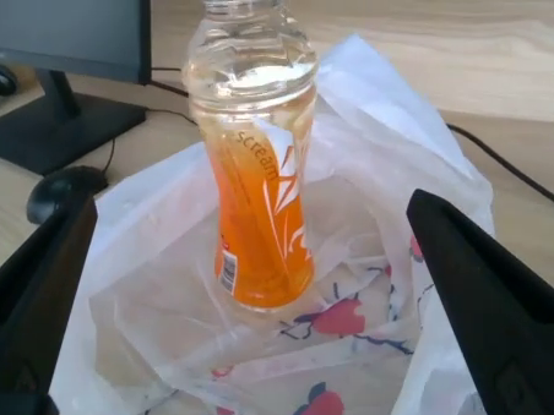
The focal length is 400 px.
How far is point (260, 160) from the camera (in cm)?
18.7
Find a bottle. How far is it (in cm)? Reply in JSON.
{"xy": [248, 72], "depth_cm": 16.1}
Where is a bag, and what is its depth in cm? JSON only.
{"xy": [348, 356], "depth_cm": 23.3}
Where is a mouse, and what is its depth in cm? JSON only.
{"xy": [74, 181], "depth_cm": 39.7}
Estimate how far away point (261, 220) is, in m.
0.21
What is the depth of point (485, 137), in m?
0.41
